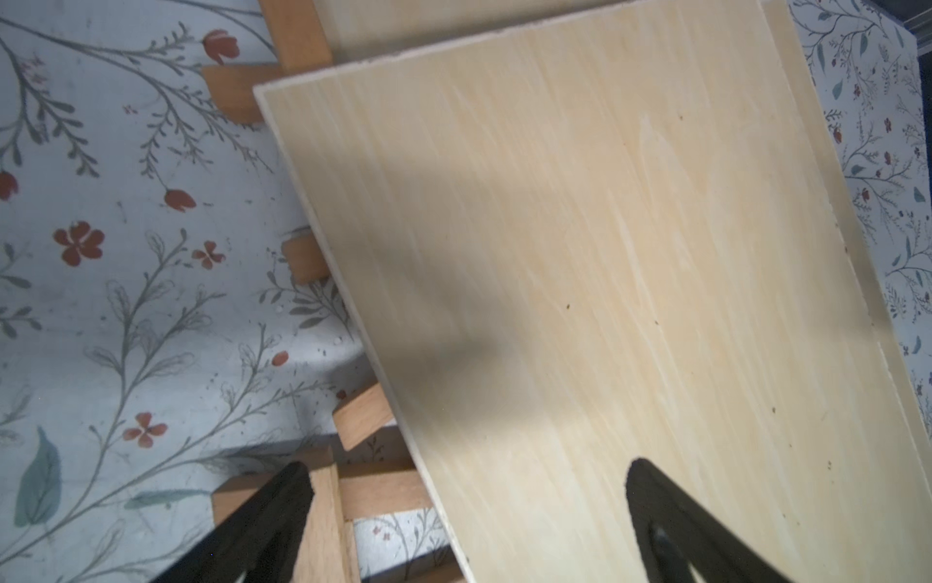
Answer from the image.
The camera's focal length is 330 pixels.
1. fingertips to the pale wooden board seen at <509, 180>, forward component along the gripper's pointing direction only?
Around 9.4 centimetres.
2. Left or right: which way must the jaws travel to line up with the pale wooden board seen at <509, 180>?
Right.
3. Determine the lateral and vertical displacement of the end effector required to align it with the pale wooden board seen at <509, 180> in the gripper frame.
Right by 2.1 centimetres and up by 6.2 centimetres.
